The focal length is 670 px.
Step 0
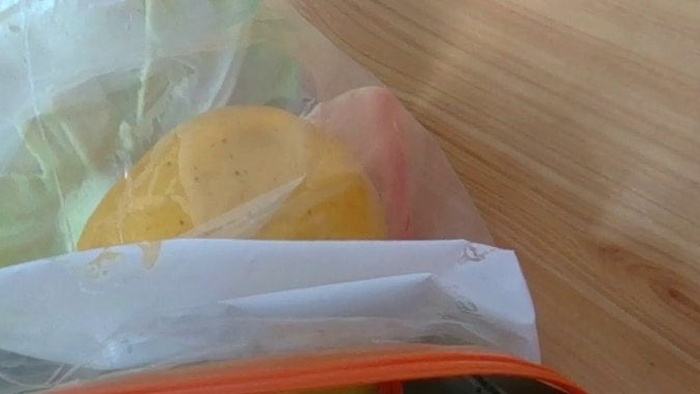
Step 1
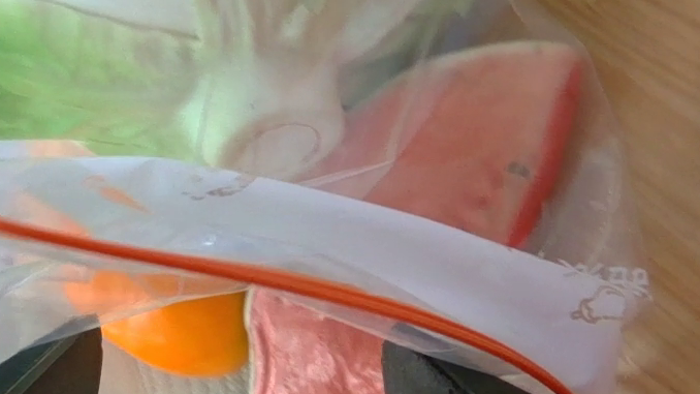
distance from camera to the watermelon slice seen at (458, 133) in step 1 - 6 inches.
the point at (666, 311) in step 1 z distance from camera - 6 inches.
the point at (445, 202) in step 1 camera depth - 6 inches.
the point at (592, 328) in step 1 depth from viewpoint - 5 inches.
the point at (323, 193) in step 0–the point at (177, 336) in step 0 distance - 2 inches.
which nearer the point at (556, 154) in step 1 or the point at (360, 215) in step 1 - The point at (360, 215) in step 1.
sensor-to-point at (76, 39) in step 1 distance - 7 inches.
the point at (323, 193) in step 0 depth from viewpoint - 5 inches.
